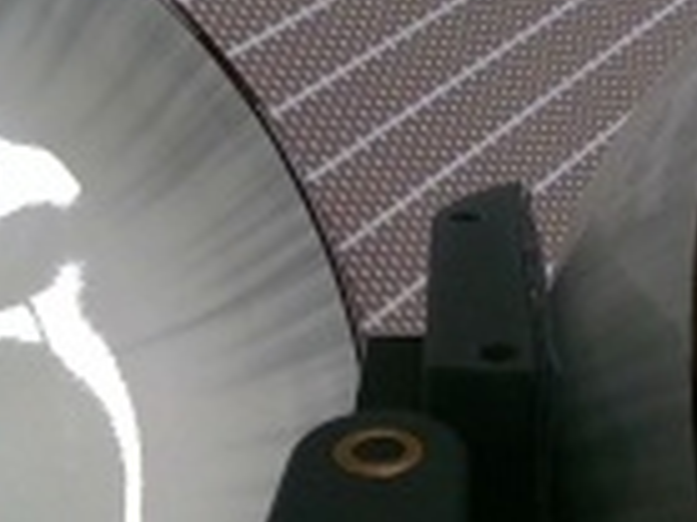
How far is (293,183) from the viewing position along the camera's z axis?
0.498ft

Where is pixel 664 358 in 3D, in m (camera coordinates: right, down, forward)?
(0.023, 0.007, 0.078)

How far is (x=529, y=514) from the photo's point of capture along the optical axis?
82 millimetres

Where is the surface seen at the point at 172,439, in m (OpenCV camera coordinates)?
(-0.024, 0.025, 0.157)

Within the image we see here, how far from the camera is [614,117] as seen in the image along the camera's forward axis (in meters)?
0.21

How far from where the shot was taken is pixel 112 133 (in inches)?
6.39

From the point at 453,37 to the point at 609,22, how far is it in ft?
0.12

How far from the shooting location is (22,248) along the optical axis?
0.16 metres

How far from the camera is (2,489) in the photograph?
0.505 feet

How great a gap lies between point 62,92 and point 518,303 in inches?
3.83

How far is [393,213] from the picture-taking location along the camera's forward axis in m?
0.19

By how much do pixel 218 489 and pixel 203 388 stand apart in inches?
0.56

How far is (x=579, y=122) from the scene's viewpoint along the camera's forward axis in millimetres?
210

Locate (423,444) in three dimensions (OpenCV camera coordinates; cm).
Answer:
(0.5, 1.2, 7.4)

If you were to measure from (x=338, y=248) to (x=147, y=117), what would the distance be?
0.04 meters

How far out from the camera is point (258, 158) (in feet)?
0.50

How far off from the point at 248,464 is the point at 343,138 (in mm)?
65

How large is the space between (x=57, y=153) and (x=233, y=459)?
5.1 cm
